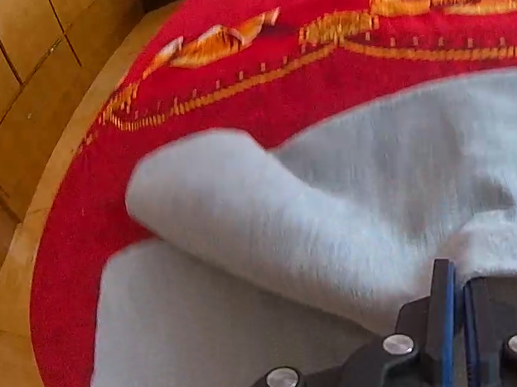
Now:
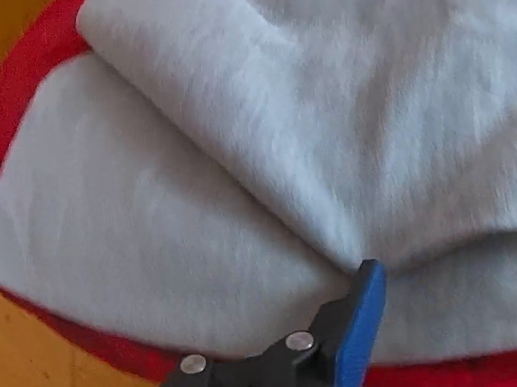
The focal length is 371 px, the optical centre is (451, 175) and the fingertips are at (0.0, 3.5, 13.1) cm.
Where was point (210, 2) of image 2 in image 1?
[246, 175]
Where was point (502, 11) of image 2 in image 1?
[503, 131]
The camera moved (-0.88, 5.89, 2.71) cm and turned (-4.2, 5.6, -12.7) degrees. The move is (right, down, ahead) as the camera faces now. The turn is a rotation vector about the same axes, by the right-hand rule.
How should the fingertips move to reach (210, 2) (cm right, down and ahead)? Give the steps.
Match in image 1: (246, 175)
Lens distortion: too large to triangulate
Estimated depth ≈ 14.3 cm
Right of the camera ≈ -12.2 cm
Down from the camera ≈ -8.8 cm
Offset = (right, down, depth) − fingertips = (-12.2, -8.8, 14.3) − (0.0, 3.5, 13.1) = (-12.2, -12.3, 1.2) cm
Between the fingers? no
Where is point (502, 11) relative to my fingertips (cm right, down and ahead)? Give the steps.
Match in image 1: (503, 131)
Lens distortion: too large to triangulate
Estimated depth ≈ 18.8 cm
Right of the camera ≈ 2.8 cm
Down from the camera ≈ -9.1 cm
Offset = (right, down, depth) − fingertips = (2.8, -9.1, 18.8) − (0.0, 3.5, 13.1) = (2.8, -12.6, 5.7) cm
Between the fingers? no
